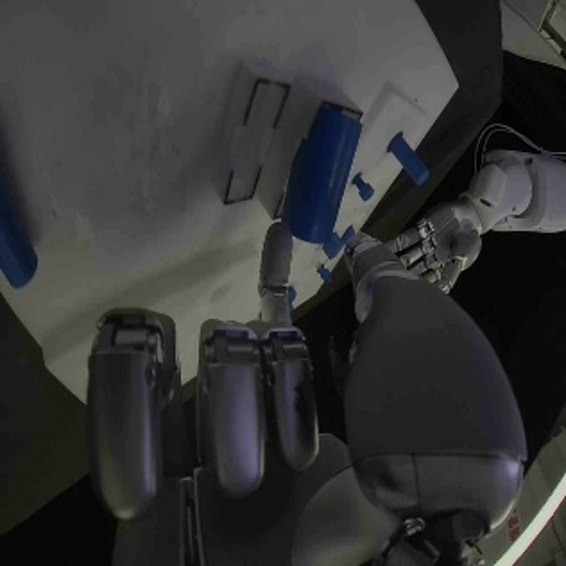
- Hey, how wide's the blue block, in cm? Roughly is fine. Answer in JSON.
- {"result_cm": 3}
